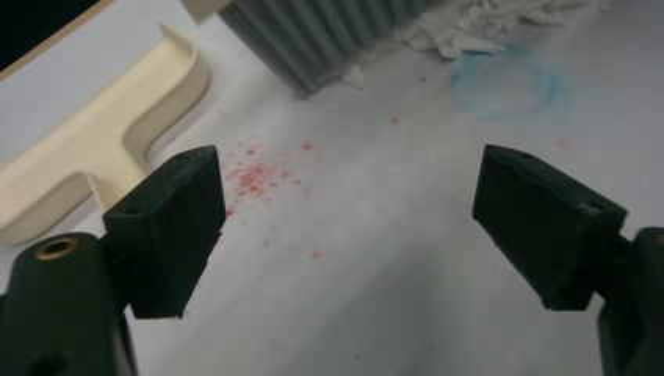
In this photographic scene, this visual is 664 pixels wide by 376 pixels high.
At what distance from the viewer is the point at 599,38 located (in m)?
0.156

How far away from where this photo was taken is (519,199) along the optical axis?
83 mm

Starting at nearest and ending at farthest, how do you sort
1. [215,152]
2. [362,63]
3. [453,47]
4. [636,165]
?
1. [215,152]
2. [636,165]
3. [453,47]
4. [362,63]

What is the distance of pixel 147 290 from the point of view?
0.072 m

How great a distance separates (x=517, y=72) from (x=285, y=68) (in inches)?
4.45

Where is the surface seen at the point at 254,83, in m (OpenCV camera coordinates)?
(-0.049, -0.066, 0.214)

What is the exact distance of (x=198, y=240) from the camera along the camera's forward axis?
8.6 cm

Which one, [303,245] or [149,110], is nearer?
[303,245]

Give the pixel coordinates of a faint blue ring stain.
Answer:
[505, 83]

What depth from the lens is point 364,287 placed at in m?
0.130

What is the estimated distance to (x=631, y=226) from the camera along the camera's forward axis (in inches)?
4.51

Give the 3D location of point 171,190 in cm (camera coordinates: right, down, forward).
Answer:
(-3.6, 0.0, 7.6)

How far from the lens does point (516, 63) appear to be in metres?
0.163

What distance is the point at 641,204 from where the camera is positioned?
11.7cm

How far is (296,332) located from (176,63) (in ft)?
0.707

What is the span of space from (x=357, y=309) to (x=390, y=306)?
0.040 feet

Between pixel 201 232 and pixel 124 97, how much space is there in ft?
0.710
